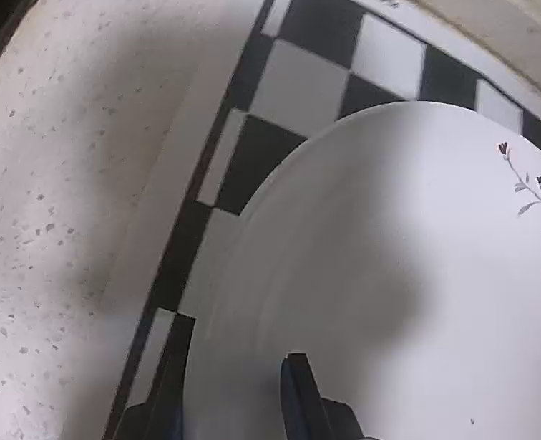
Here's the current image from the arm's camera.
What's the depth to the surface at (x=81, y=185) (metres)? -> About 0.181 metres.
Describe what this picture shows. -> A white plate with a small floral decoration sits on a black and white checkered surface beside a speckled pale surface, with dark gripper fingers at the bottom edge.
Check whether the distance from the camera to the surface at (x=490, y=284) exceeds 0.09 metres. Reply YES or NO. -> YES.
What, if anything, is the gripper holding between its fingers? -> Nothing visible
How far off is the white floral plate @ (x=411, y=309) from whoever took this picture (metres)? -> About 0.180 metres.
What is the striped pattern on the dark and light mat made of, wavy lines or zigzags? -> Neither; the mat has a checkered pattern.
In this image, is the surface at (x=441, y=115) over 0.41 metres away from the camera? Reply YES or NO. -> NO.
